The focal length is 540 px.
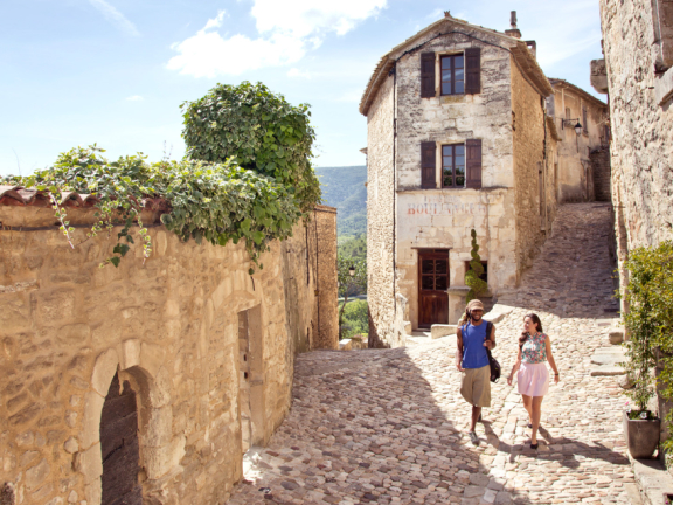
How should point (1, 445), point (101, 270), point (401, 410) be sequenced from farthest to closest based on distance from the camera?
point (401, 410) > point (101, 270) > point (1, 445)

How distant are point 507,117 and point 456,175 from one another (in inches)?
79.7

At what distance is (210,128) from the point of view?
7472 mm

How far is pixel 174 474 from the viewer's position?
4454mm

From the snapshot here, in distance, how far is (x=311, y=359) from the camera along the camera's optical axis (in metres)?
10.8

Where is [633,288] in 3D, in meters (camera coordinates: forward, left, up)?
(4.67, -2.65, -0.32)

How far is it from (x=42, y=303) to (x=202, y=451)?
2.26 meters

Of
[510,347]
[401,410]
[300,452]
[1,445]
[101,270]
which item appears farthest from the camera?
[510,347]

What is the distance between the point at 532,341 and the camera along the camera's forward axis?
6.00 m

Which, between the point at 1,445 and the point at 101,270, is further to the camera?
the point at 101,270

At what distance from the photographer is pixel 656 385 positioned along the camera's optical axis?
193 inches

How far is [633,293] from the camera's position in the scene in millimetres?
4685

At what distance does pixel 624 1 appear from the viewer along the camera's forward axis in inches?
232

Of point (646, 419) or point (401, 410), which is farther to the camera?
point (401, 410)

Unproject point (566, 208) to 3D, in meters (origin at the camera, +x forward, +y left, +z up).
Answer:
(23.06, -10.05, 1.92)

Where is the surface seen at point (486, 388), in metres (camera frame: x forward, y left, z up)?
(6.39, -1.81, -1.64)

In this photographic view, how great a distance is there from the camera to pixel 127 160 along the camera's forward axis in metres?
4.54

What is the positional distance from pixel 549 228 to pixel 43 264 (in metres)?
18.7

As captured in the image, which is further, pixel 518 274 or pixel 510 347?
pixel 518 274

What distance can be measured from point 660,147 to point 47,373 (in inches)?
201

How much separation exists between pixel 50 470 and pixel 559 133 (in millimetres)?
24876

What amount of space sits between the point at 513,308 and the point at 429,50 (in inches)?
285

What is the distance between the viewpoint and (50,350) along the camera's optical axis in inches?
130
